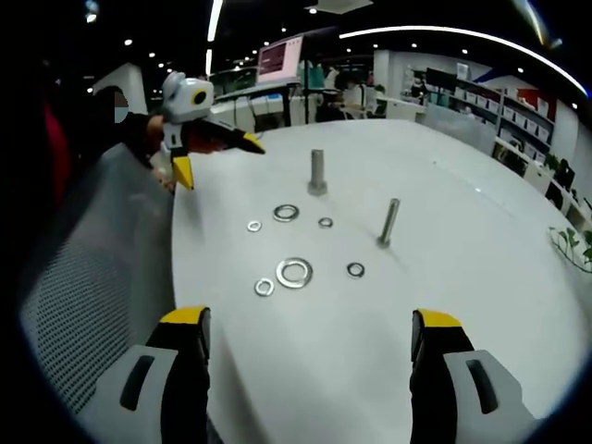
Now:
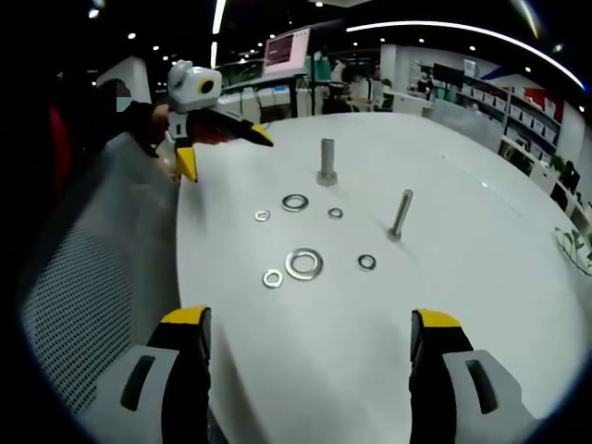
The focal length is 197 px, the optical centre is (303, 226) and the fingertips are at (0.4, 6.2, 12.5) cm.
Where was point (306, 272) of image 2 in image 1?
[296, 281]
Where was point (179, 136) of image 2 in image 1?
[175, 146]
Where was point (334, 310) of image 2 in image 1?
[324, 316]
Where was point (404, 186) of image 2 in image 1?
[392, 195]
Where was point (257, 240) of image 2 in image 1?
[249, 249]
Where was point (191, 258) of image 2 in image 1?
[188, 266]
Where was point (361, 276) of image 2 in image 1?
[350, 283]
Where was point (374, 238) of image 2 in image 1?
[362, 246]
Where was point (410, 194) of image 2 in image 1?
[396, 203]
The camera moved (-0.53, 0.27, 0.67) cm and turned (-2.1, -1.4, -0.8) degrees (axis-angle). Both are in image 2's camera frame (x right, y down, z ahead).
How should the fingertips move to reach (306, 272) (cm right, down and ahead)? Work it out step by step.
Same point in image 1: (296, 281)
Lens distortion: small
Corrected for the turn = (296, 281) rotated by (2.1, 1.4, 0.8) degrees = (300, 273)
Disparity in x = 300 - 306 = -6 px, too small to triangulate
Depth ≈ 17.8 cm
Right of the camera = (x - centre x) × depth / focal length = (306 - 303) × 17.8 / 197 = 0.3 cm
Down from the camera = (y - centre y) × depth / focal length = (272 - 226) × 17.8 / 197 = 4.2 cm
Offset = (right, down, depth) - fingertips = (0.3, 4.2, 17.8) - (0.4, 6.2, 12.5) = (-0.1, -2.0, 5.3) cm
Would the fingertips close on that exact spot? no
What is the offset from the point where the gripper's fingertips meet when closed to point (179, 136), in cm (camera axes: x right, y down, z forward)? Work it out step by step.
Same point in image 1: (175, 146)
Lens distortion: too large to triangulate
Depth ≈ 20.7 cm
Right of the camera ≈ -16.6 cm
Down from the camera ≈ -12.1 cm
Offset = (right, down, depth) - fingertips = (-16.6, -12.1, 20.7) - (0.4, 6.2, 12.5) = (-17.0, -18.3, 8.2) cm
Would the fingertips close on that exact spot? no
